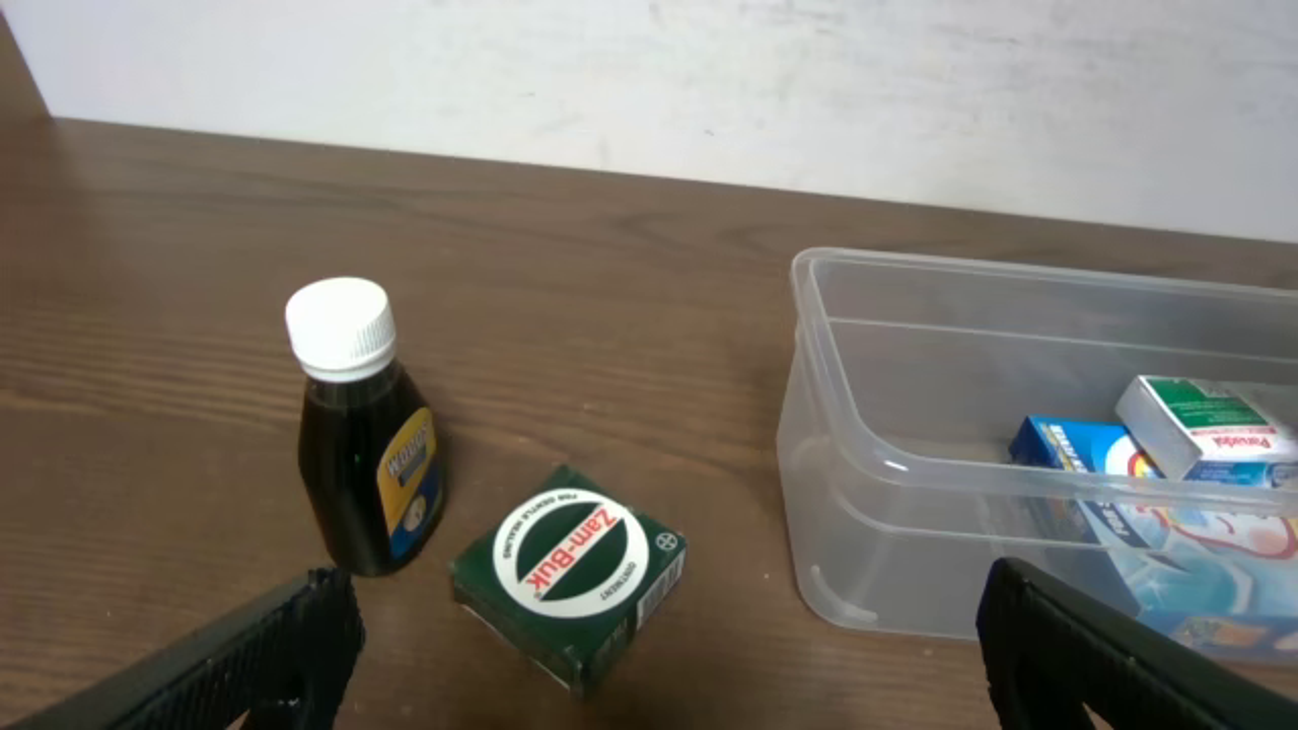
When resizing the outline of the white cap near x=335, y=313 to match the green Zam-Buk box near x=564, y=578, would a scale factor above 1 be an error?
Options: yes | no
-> no
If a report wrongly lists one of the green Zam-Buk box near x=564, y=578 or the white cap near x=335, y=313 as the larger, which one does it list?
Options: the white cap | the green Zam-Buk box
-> the white cap
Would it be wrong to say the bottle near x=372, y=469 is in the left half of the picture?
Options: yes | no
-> no
